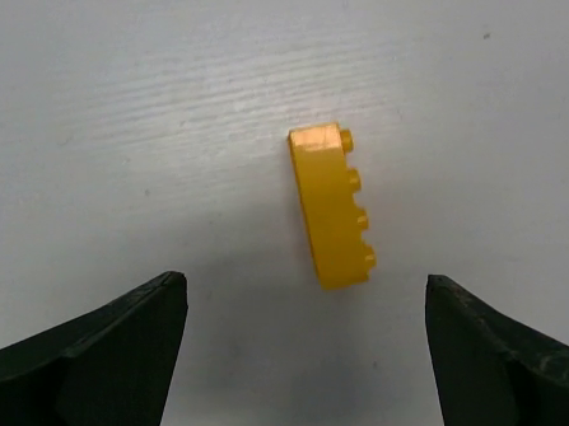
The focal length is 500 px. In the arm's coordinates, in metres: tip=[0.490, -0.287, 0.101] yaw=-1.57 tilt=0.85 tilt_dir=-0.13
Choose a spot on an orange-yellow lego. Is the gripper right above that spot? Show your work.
Orange-yellow lego: pixel (344, 256)
Going straight down, the gripper lands at: (287, 257)
Gap right in the picture ≈ 0.021 m
Gap up in the picture ≈ 0.004 m
Picture right, in the arm's axes = (cos(yaw), sin(yaw)) = (cos(-1.57), sin(-1.57)) = (0.001, -1.000)
Picture up, in the arm's axes = (-sin(yaw), cos(yaw)) = (1.000, 0.001)
Move = gap right × picture right + gap up × picture up = 0.021 × (0.001, -1.000) + 0.004 × (1.000, 0.001) = (0.004, -0.021) m
Goal = tip + move = (0.490, -0.287) + (0.004, -0.021) = (0.494, -0.308) m
Length of the move = √(0.004² + (-0.021)²) = 0.021 m
Lined up (within 0.02 m)? 0.021 ≥ 0.02, so no
